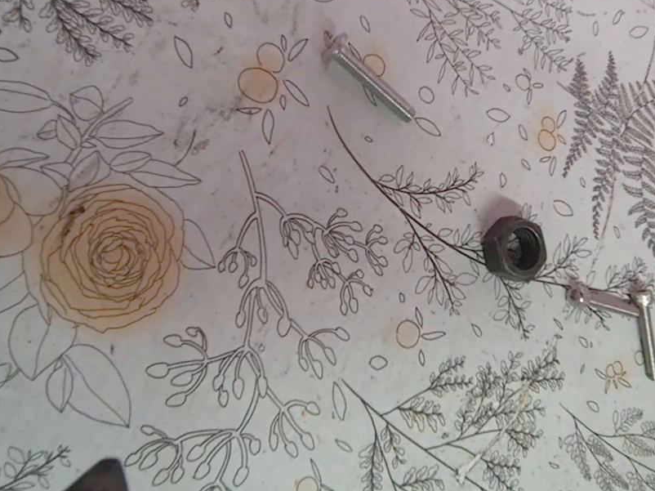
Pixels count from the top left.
1. Which direction, right or left, gets the black nut over to the silver screw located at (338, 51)?
Left.
2. Does the width of the black nut fall short of 6 cm? Return a boolean.
True
3. For the silver screw to reach the black nut, which vertical direction in the image does it need to move?
Down.
